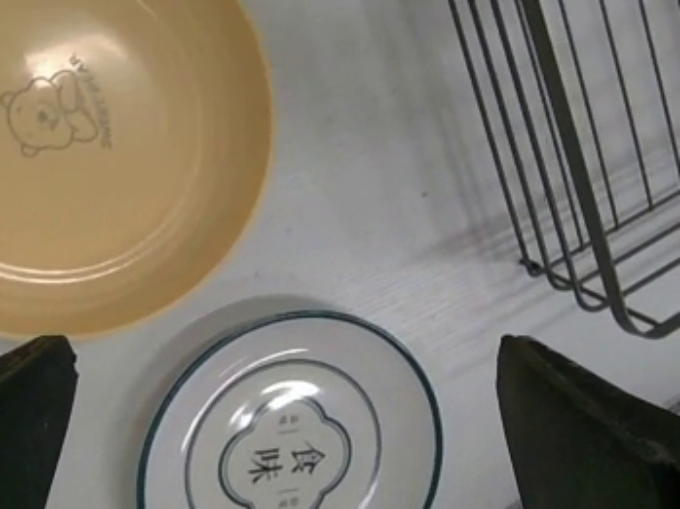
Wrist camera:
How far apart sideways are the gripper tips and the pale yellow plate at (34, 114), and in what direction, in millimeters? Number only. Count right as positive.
-117
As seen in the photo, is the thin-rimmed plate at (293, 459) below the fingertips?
yep
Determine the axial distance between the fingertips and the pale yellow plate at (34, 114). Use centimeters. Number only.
18.8
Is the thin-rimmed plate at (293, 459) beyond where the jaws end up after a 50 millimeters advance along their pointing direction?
yep
